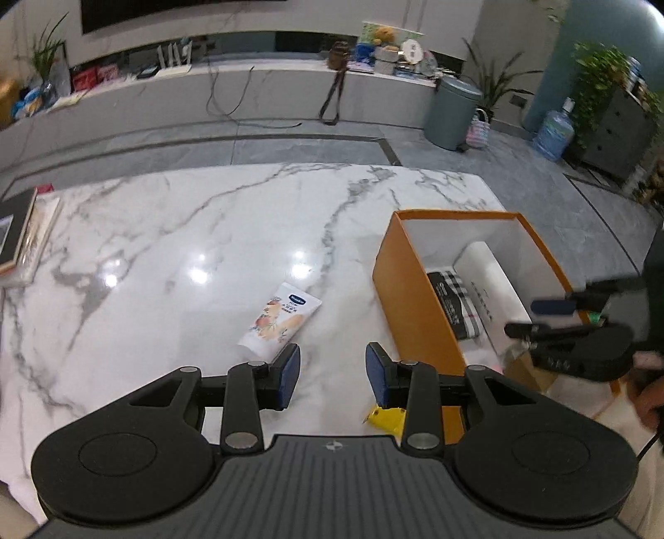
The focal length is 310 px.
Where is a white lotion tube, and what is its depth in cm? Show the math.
Pixel: (280, 319)
Endpoints: (262, 309), (294, 334)
Span in the image = sqrt((294 - 262)**2 + (334 - 309)**2) = 41 px
Physical span ~ 4.7 cm
Distance = focal length * physical span / span in the image = 310 * 4.7 / 41 = 35.5 cm
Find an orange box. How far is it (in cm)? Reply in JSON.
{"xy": [411, 299], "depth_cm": 31.5}
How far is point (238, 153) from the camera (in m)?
1.311
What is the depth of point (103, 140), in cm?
132.2
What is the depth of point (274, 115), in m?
1.529
